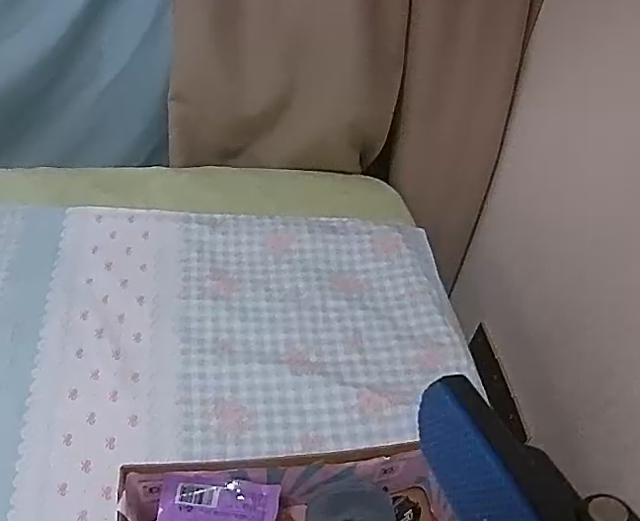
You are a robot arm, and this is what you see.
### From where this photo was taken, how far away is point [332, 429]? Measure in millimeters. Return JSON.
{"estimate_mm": 668}

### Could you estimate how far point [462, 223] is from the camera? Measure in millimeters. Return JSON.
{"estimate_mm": 1093}

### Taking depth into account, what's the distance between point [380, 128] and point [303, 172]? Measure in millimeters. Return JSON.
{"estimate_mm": 154}

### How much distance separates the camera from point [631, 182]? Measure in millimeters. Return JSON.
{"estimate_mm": 703}

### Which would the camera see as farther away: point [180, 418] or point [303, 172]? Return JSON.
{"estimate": "point [303, 172]"}

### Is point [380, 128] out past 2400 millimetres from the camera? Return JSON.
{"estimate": false}

